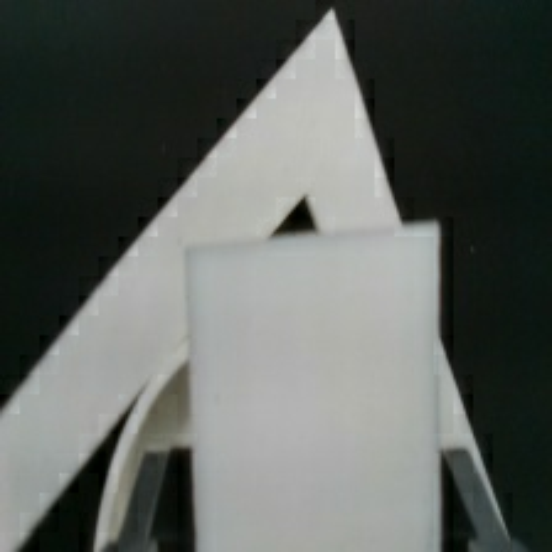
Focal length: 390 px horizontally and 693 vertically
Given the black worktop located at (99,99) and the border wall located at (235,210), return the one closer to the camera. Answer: The border wall, by the look of it.
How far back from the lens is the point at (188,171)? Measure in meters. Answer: It's roughly 0.141 m from the lens.
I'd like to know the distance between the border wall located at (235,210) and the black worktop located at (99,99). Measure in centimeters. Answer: ~6.3 cm
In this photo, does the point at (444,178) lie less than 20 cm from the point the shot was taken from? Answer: Yes
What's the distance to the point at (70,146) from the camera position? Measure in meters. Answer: Maybe 0.140 m.
